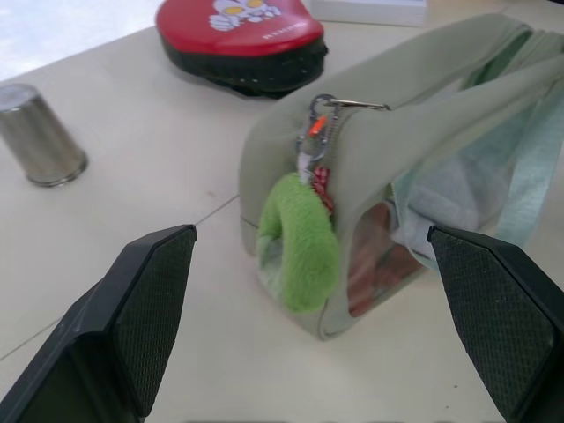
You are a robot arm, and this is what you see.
point <478, 354> depth (from camera) (centimetres): 8
Distance (point <478, 354>, the green plush keychain @ <300, 243>) (centimetres): 8
which farther point <479, 323> or the green plush keychain @ <300, 243>: green plush keychain @ <300, 243>
deeper of point <37, 157> and point <245, 71>: point <245, 71>
farther item, point <324, 192> vs point <252, 77>: point <252, 77>
